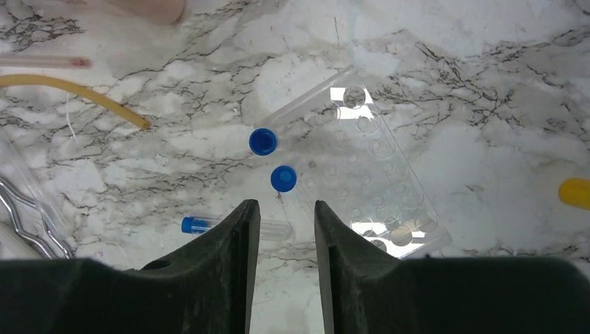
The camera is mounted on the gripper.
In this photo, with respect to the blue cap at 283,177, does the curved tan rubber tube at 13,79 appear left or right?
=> left
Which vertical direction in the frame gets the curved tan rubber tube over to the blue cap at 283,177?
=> down
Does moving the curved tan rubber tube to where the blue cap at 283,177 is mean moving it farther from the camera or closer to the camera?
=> closer
